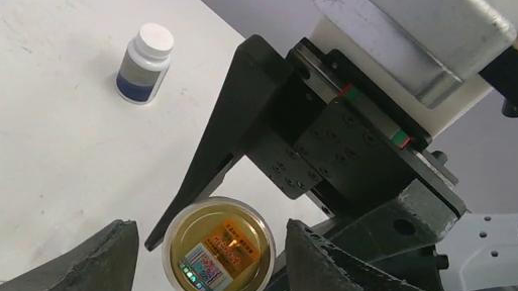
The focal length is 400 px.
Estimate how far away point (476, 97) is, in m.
0.122
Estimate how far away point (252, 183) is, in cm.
49.2
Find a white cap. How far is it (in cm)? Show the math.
Position in the image: (153, 39)
Edge pixels: (139, 33), (171, 49)
Size in pixels = sqrt((171 - 139)^2 + (49 - 33)^2) = 36 px
Physical size: about 3.7 cm
Distance from the camera = focal length * physical size / size in pixels = 400 * 3.7 / 36 = 41.1 cm
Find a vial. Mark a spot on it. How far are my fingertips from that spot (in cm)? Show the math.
Where the fingertips would meet: pixel (209, 227), depth: about 14.9 cm
Vial: pixel (146, 59), depth: about 41.9 cm
Ahead = object depth - fingertip depth = 41.9 - 14.9 = 27.0 cm
Right of the fingertips: about -6.6 cm
Down from the fingertips: about -14.6 cm
Total distance = sqrt(ahead^2 + right^2 + down^2) = sqrt(27.0^2 + (-6.6)^2 + (-14.6)^2) = 31.4 cm
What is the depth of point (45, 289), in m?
0.081
